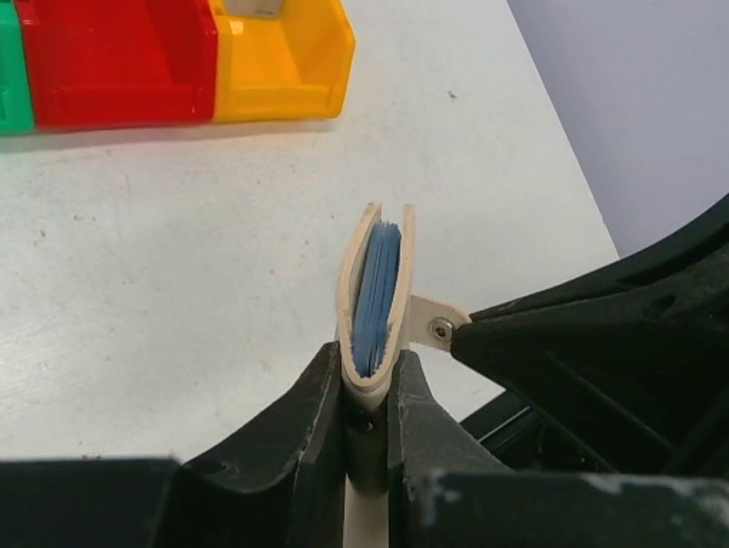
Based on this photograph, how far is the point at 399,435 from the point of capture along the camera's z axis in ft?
0.287

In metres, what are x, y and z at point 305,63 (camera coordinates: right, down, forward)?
(-0.053, -0.190, 0.520)

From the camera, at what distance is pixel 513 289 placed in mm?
611

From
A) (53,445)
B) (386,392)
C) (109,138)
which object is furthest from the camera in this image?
(109,138)

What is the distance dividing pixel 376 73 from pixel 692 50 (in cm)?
37.6

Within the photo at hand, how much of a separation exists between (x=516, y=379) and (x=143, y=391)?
0.292 m

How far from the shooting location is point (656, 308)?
0.465 feet

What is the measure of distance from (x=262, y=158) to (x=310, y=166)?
46 mm

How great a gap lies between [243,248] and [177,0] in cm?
18.7

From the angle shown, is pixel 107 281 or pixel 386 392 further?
pixel 107 281

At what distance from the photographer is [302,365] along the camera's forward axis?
1.497 ft

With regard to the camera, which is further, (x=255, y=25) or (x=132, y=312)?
(x=255, y=25)

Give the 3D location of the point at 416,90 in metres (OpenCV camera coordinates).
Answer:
(0.057, -0.197, 0.613)

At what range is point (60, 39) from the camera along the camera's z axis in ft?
1.393

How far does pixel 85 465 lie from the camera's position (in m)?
0.035

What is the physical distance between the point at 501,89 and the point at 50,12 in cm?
48.1

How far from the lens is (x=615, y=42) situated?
2.312 ft

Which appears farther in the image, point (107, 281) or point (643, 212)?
point (643, 212)

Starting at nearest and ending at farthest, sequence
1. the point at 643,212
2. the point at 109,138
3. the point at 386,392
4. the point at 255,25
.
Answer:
the point at 386,392 → the point at 109,138 → the point at 255,25 → the point at 643,212

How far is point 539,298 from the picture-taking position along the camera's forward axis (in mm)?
182

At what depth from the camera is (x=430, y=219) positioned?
0.574 meters

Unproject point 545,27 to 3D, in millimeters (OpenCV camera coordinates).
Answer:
(249, -337, 771)

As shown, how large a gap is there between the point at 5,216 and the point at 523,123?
56.2 cm
